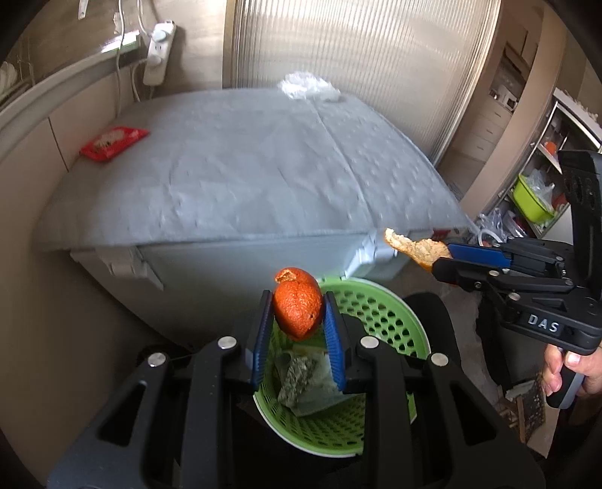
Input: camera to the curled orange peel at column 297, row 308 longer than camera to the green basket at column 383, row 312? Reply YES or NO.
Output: NO
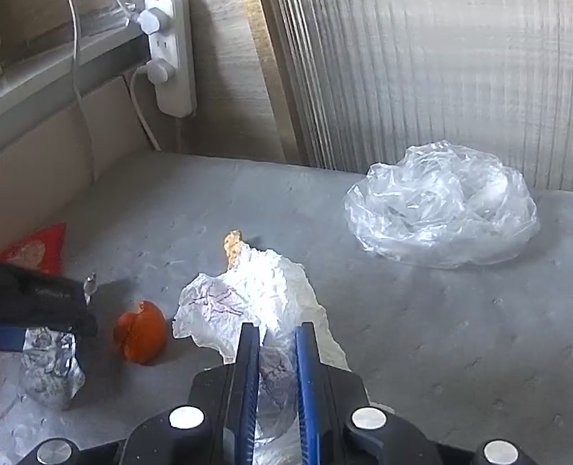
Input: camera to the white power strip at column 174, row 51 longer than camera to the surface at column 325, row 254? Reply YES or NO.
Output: YES
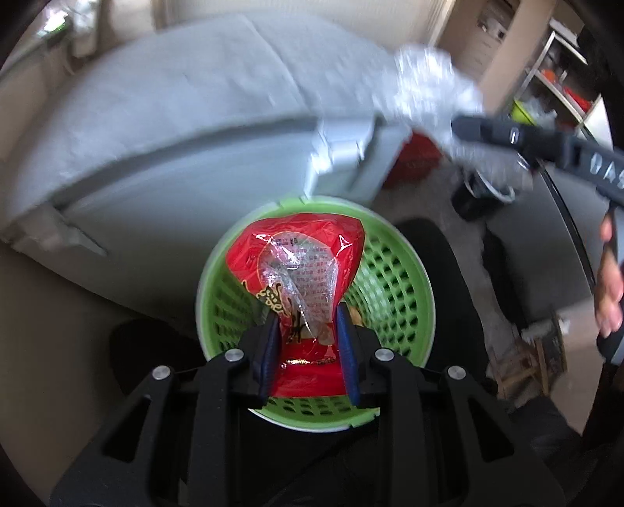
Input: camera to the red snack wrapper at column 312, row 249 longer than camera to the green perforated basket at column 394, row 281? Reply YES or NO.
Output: NO
